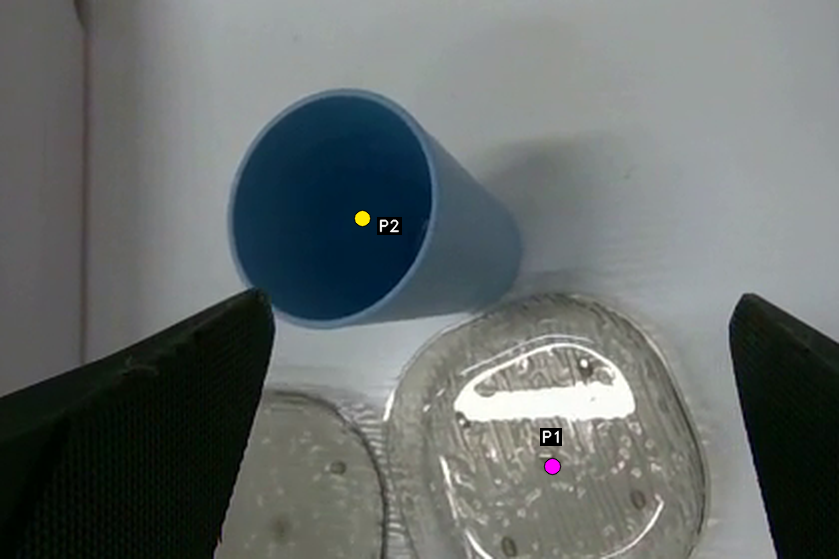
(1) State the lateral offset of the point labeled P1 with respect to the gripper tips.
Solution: Probably 16 mm right.
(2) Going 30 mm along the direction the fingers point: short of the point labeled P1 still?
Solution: Yep
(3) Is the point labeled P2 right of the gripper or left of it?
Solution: Going by the photo, left.
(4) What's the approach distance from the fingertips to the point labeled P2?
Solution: 146 mm or so.
